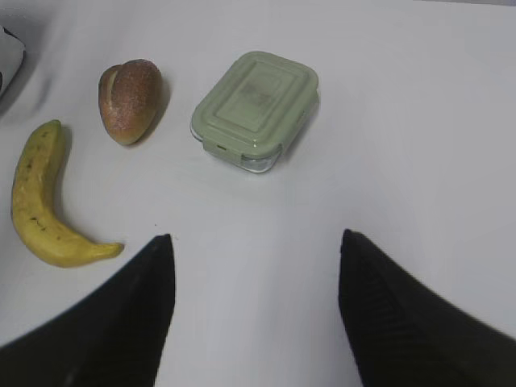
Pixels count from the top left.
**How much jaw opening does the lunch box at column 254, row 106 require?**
0.106 m

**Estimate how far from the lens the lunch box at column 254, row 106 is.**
0.411 m

